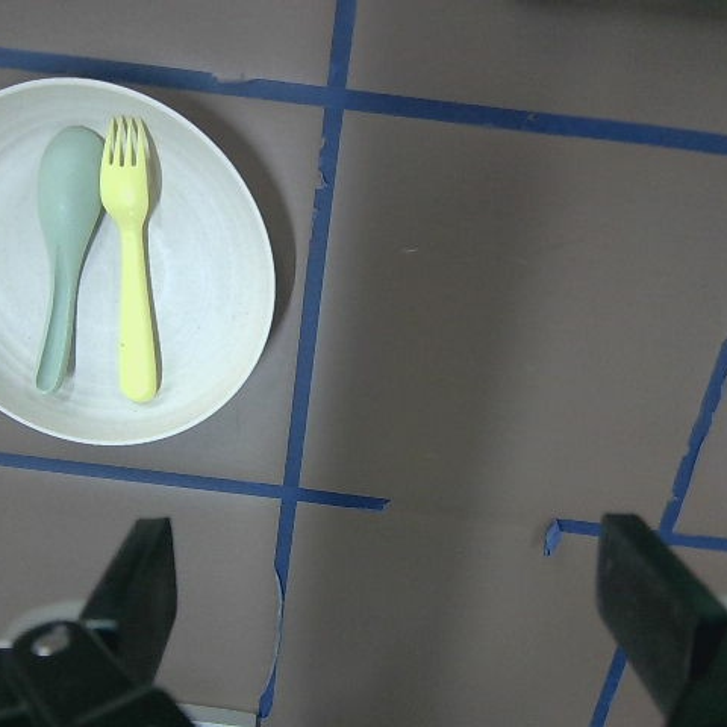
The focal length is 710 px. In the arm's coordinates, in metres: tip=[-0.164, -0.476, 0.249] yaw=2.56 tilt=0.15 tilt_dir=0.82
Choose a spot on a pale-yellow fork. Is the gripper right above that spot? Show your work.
Pale-yellow fork: pixel (134, 256)
Spot straight below the gripper: (374, 274)
Error right in the image ≈ -0.131 m
Error up in the image ≈ 0.014 m
Image right, in the arm's axes = (cos(yaw), sin(yaw)) = (cos(2.56), sin(2.56)) = (-0.836, 0.549)
Image up, in the arm's axes = (-sin(yaw), cos(yaw)) = (-0.549, -0.836)
Move = error right × image right + error up × image up = -0.131 × (-0.836, 0.549) + 0.014 × (-0.549, -0.836) = (0.102, -0.084) m
Target = tip + move = (-0.164, -0.476) + (0.102, -0.084) = (-0.062, -0.560) m
Distance to move = √(0.102² + (-0.084)²) = 0.132 m
Lined up (within 0.02 m)? 0.132 ≥ 0.02, so no
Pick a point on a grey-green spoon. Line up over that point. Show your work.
Grey-green spoon: pixel (65, 241)
Spot straight below the gripper: (374, 274)
Error right in the image ≈ -0.166 m
Error up in the image ≈ 0.024 m
Image right, in the arm's axes = (cos(yaw), sin(yaw)) = (cos(2.56), sin(2.56)) = (-0.836, 0.549)
Image up, in the arm's axes = (-sin(yaw), cos(yaw)) = (-0.549, -0.836)
Move = error right × image right + error up × image up = -0.166 × (-0.836, 0.549) + 0.024 × (-0.549, -0.836) = (0.126, -0.111) m
Target = tip + move = (-0.164, -0.476) + (0.126, -0.111) = (-0.038, -0.587) m
Distance to move = √(0.126² + (-0.111)²) = 0.168 m
Lined up before moving (within 0.02 m)? 0.168 ≥ 0.02, so no
